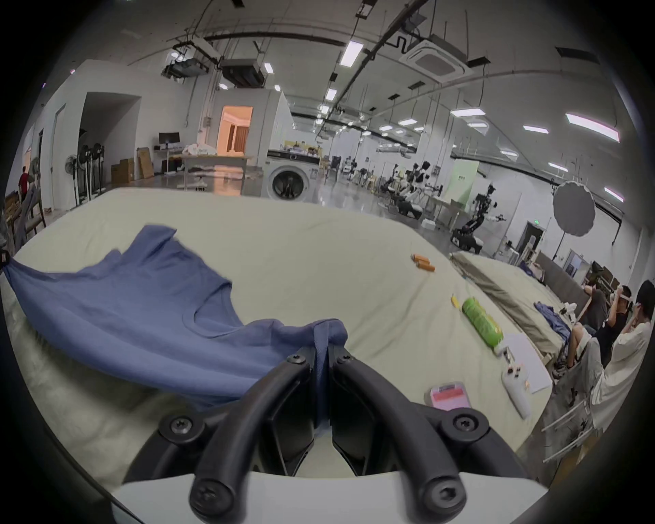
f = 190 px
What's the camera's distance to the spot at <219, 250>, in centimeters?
The depth is 43.3 cm.
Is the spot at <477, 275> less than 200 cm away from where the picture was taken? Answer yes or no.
Yes
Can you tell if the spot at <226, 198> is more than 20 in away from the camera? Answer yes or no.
Yes
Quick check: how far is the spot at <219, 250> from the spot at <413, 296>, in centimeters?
About 49.7 cm apart.
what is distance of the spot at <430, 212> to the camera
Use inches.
Looks like 234.2 in.
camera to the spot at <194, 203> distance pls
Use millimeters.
I'd say 682 mm.
